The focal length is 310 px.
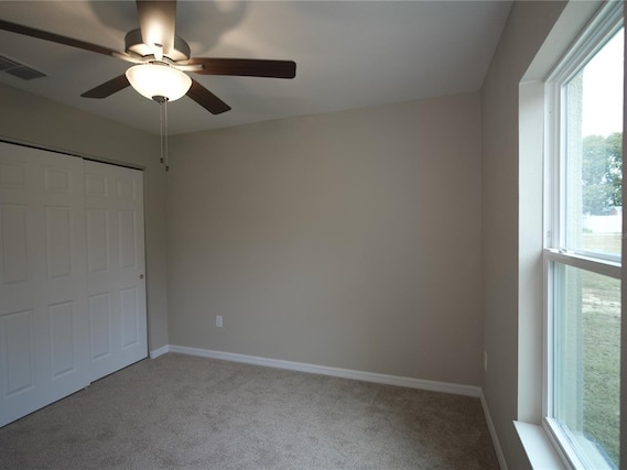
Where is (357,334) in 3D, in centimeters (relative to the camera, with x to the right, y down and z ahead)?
(40, 91, 288)

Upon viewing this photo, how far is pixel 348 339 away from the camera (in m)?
2.91

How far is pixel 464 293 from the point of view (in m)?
2.59

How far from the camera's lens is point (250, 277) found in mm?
3231

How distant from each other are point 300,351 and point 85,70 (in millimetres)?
2866

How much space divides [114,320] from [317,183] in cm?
243

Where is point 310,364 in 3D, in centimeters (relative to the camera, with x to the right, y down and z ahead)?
(-4, 128, 304)

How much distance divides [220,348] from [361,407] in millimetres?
1686

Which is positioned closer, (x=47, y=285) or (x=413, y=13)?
(x=413, y=13)

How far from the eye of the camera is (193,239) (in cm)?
345

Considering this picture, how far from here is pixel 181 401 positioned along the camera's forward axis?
248 cm

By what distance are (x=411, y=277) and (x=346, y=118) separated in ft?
5.09

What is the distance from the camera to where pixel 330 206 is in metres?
2.94

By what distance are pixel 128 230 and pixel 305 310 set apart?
2012 millimetres

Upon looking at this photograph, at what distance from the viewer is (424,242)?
8.79 ft

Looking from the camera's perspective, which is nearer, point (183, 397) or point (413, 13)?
point (413, 13)

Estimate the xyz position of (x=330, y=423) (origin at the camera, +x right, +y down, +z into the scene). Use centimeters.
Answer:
(11, 135, 223)

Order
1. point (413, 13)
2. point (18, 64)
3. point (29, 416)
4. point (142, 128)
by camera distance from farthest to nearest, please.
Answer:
point (142, 128)
point (29, 416)
point (18, 64)
point (413, 13)

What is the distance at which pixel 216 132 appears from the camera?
10.9 ft

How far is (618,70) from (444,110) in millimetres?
1734

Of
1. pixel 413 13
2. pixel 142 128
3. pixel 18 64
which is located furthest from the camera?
pixel 142 128

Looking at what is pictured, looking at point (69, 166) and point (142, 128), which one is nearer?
point (69, 166)

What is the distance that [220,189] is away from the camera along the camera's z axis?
333 cm
